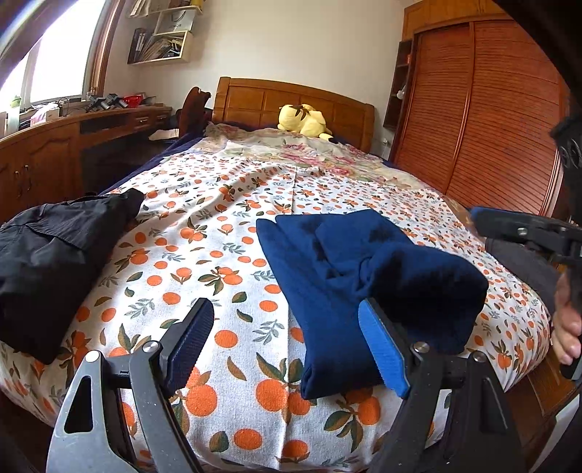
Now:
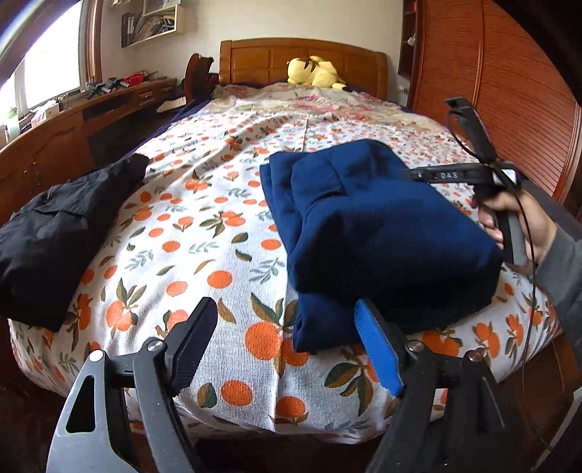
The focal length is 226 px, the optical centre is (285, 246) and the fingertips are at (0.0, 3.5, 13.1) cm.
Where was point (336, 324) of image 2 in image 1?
[337, 373]
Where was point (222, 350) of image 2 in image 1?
[235, 404]
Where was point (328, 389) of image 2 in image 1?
[327, 432]
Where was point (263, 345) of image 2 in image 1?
[272, 399]
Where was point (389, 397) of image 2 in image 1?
[377, 435]
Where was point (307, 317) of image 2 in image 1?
[315, 367]
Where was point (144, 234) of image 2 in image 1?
[142, 280]
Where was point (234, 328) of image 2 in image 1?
[245, 384]
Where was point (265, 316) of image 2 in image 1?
[271, 374]
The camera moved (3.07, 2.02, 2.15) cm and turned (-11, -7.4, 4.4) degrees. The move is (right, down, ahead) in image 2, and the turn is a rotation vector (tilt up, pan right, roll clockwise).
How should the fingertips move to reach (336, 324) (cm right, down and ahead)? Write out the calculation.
Match in image 1: (337, 373)
Lens distortion: too large to triangulate
Estimated depth ≈ 13.2 cm
Right of the camera ≈ 3.2 cm
Down from the camera ≈ 4.9 cm
Offset = (right, down, depth) - fingertips = (3.2, 4.9, 13.2) - (0.0, 3.5, 13.1) = (3.2, 1.4, 0.1) cm
Would closing now pinch that exact spot? maybe
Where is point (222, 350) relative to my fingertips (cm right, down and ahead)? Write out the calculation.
Match in image 1: (235, 404)
Lens distortion: noticeable, but triangulation still works here
With the camera's turn undone = (235, 404) rotated by (11, 7.4, -4.4) degrees = (278, 346)
Disparity in x = 278 - 222 = 56 px
Pixels from centre = 278 - 285 = -7 px
Depth = (focal length * move right - pixels from centre * move ahead) / disparity = (226 * 3.07 - (-7) * 2.15) / 56 = (693.82 - (-15.05)) / 56 = 708.87 / 56 = 12.7 cm
Right of the camera ≈ -4.0 cm
Down from the camera ≈ 6.6 cm
Offset = (right, down, depth) - fingertips = (-4.0, 6.6, 12.7) - (0.0, 3.5, 13.1) = (-4.0, 3.1, -0.4) cm
Would closing now pinch that exact spot? no
